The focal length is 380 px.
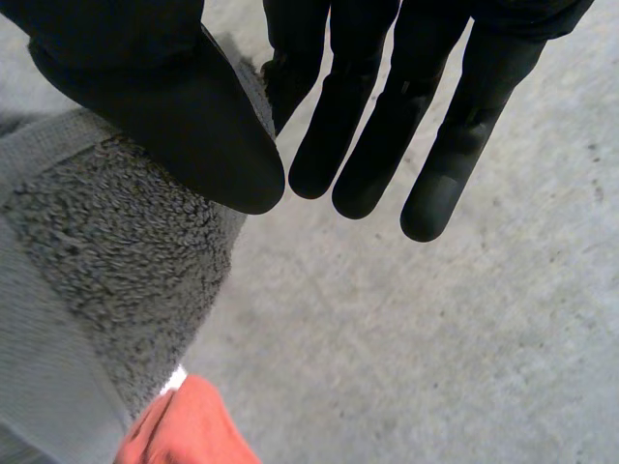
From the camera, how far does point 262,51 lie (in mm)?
697

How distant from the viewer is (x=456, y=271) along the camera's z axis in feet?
2.24

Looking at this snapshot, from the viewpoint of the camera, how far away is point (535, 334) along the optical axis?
2.211 feet

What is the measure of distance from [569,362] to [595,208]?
27.7 centimetres

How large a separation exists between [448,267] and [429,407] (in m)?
0.26

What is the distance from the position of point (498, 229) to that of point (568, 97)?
0.846 feet

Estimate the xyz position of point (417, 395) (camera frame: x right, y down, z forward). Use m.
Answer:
(0.203, 0.306, 0.694)

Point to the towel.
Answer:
(98, 251)

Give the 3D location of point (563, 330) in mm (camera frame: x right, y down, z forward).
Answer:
(456, 180, 669)

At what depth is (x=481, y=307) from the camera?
68.0 centimetres

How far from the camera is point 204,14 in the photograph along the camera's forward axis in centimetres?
70.2

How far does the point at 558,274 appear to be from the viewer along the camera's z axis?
2.189ft

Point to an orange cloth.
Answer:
[189,425]

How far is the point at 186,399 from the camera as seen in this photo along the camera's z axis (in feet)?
1.33

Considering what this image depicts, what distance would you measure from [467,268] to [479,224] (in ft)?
0.26

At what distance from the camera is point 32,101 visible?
0.73 metres
